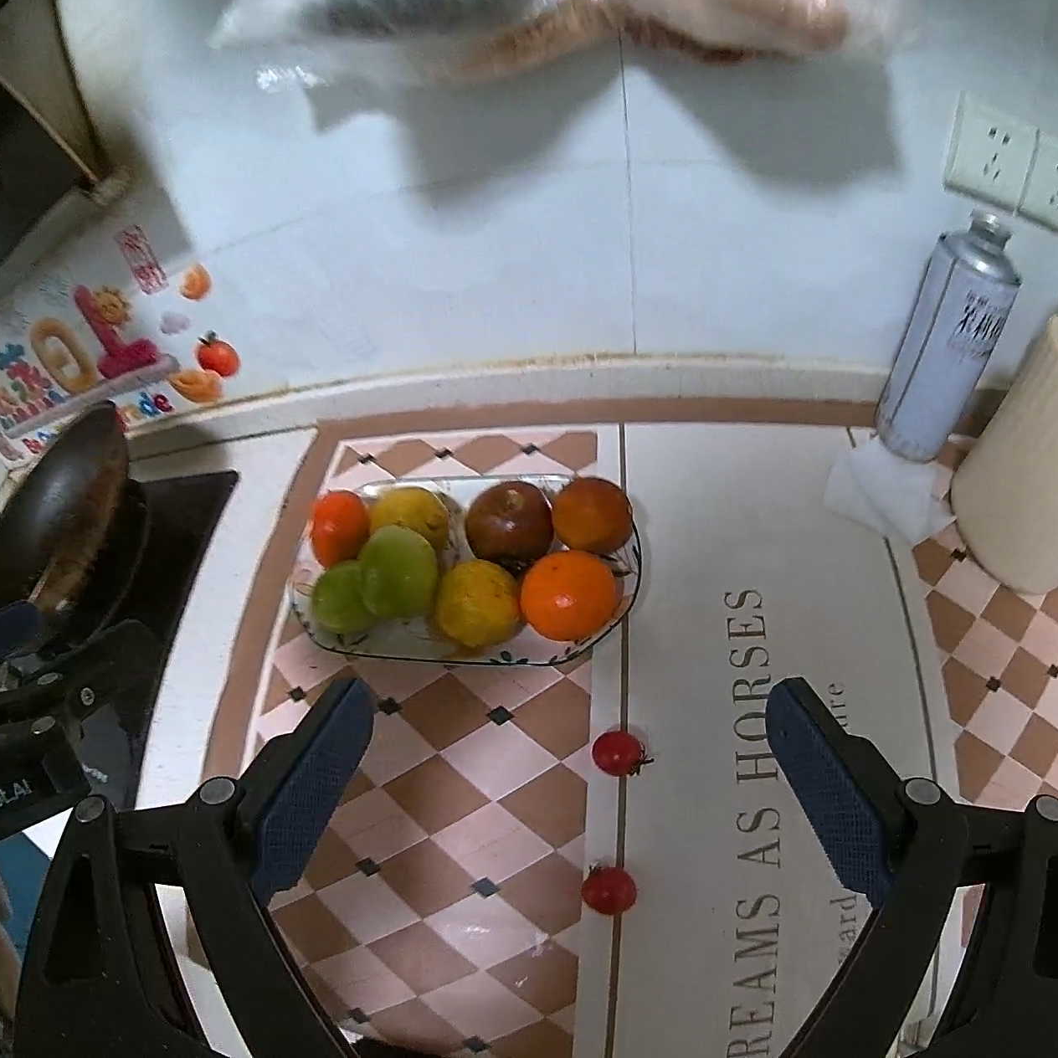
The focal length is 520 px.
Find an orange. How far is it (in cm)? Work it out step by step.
Pixel: (568, 595)
Edge pixels: (521, 596), (617, 596)
Span in pixels = 617 − 521 = 96 px
Physical span ≈ 6.1 cm
Depth = focal length × physical span / span in pixels = 520 × 6.1 / 96 = 33.0 cm
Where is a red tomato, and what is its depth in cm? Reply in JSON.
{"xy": [610, 890], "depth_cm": 24.6}
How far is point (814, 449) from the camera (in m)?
0.437
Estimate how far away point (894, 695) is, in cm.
30.7
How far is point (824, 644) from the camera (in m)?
0.337
